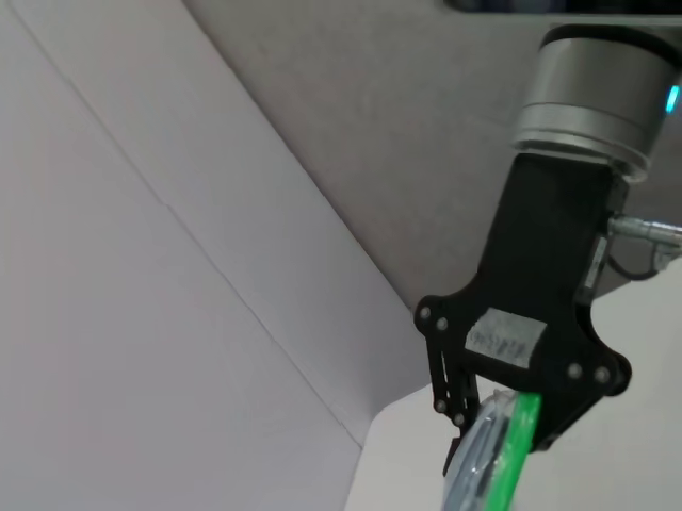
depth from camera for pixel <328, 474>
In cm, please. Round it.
~69 centimeters
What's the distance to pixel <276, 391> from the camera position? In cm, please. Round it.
~68 centimeters
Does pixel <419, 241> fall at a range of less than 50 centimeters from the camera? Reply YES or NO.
NO
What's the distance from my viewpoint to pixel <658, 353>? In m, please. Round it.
~0.53 meters
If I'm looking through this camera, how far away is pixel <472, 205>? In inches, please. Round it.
~37 inches
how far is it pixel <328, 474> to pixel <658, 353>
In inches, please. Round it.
~14 inches
